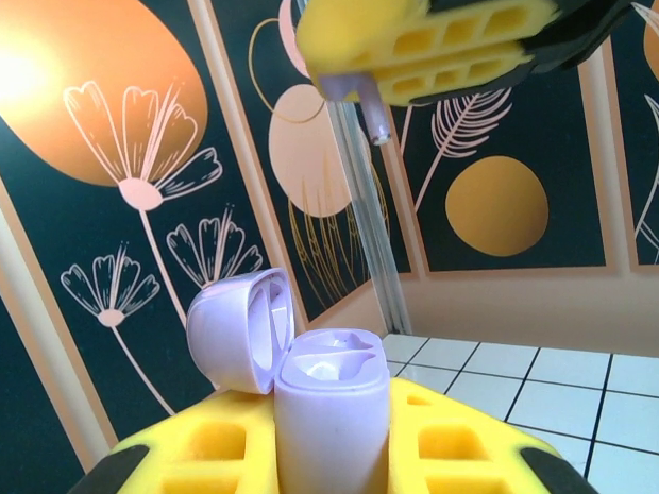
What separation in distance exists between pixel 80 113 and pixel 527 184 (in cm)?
65.5

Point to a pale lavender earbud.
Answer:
(374,115)

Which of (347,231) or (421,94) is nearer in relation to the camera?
(421,94)

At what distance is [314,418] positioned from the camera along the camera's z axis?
0.212 ft

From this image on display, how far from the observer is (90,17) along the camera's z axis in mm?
511

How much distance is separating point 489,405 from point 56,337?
1.808 feet

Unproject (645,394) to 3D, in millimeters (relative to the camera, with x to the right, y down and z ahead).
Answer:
(399, 187, 526)

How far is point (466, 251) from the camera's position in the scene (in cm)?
79.7

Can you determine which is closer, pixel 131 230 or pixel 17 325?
pixel 17 325

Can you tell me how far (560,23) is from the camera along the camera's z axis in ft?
0.401

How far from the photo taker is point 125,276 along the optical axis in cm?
52.3

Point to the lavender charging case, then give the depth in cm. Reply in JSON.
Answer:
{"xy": [331, 411], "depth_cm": 6.4}

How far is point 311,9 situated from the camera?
11.3 cm

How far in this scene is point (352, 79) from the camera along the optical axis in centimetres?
11.9

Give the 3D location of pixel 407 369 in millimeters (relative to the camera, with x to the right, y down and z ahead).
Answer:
(136, 213, 732)

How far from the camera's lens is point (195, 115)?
0.612 m

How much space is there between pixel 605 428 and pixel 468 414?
1.806 ft

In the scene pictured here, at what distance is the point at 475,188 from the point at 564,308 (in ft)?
0.838

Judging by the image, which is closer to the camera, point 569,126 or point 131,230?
point 131,230
